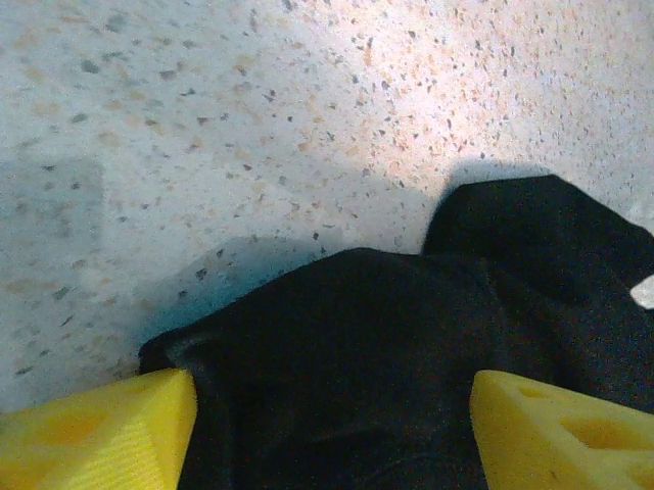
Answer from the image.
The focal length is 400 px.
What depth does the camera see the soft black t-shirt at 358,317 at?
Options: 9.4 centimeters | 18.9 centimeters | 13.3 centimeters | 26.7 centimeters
9.4 centimeters
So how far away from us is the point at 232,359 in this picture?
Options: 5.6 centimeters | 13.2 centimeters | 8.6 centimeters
8.6 centimeters
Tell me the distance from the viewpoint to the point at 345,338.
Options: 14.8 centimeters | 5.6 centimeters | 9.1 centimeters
9.1 centimeters
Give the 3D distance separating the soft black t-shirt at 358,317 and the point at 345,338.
0.6 centimeters
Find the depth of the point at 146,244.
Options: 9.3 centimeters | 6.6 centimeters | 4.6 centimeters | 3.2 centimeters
9.3 centimeters
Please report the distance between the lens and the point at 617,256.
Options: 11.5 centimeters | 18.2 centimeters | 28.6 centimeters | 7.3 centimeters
18.2 centimeters
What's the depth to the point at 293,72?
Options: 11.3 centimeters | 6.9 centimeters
11.3 centimeters
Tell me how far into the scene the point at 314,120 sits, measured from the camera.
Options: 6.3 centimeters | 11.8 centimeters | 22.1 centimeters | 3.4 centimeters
11.8 centimeters
